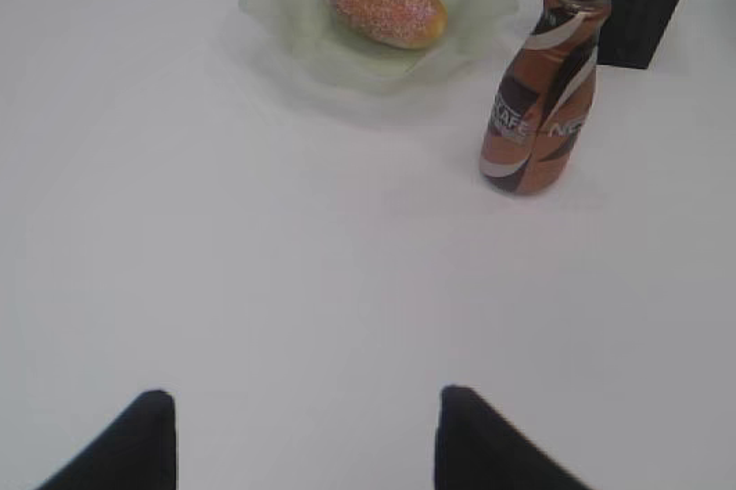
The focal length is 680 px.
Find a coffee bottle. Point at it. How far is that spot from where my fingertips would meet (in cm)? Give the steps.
Where the fingertips would meet: pixel (306, 437), depth ≈ 12.0 cm
Coffee bottle: pixel (546, 90), depth ≈ 41.2 cm
Forward = object depth - fingertip depth = 41.2 - 12.0 = 29.2 cm
Right of the fingertips ≈ 15.0 cm
Down from the fingertips ≈ -13.3 cm
Total distance = √(forward² + right² + down²) = √(29.2² + 15.0² + (-13.3)²) = 35.4 cm
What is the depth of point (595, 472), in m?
0.36
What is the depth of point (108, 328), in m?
0.41
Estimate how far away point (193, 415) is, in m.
0.38
